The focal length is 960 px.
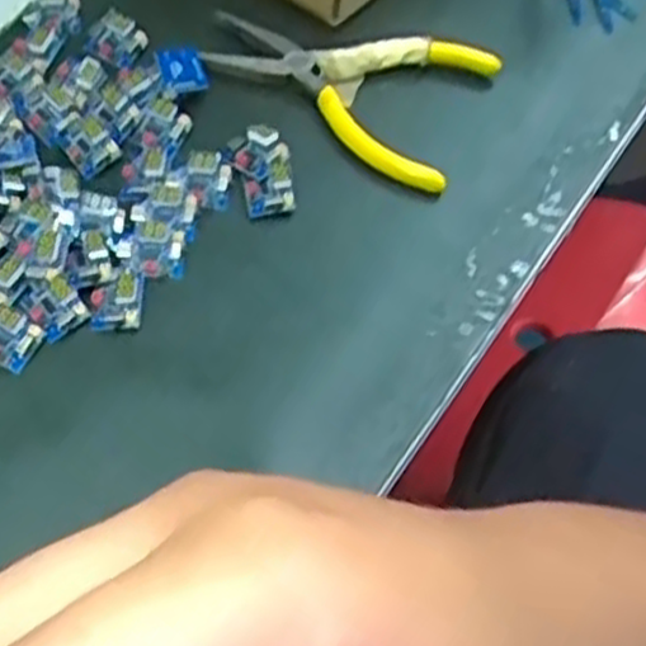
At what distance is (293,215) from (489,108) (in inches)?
4.97

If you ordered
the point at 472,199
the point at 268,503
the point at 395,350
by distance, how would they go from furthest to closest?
the point at 472,199 → the point at 395,350 → the point at 268,503

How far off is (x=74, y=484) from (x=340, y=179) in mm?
196

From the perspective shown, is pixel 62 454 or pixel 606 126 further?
pixel 606 126

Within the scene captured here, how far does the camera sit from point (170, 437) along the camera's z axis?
382 millimetres

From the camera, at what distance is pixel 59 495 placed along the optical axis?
367 millimetres

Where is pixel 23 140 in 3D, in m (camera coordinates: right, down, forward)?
(-0.142, -0.087, 0.453)

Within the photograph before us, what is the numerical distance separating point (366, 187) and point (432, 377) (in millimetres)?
111

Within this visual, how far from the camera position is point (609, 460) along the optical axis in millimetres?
473

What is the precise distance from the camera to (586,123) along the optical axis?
1.642ft

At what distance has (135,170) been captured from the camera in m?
0.459

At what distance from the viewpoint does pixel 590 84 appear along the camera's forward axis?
1.702ft

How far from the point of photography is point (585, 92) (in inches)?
20.23

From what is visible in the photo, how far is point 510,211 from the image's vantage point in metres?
0.464

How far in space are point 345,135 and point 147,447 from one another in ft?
0.627

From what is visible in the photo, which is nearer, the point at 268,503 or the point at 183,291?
the point at 268,503

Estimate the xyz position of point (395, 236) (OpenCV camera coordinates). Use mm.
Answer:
(33, -40, 450)

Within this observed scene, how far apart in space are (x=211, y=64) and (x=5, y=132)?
11.4 cm

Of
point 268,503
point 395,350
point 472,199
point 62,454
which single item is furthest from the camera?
point 472,199

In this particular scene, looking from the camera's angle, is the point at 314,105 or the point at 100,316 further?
the point at 314,105

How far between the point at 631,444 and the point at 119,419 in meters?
0.246

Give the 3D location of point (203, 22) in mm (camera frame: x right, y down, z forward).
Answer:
(-64, -160, 520)

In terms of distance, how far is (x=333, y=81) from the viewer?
501 mm
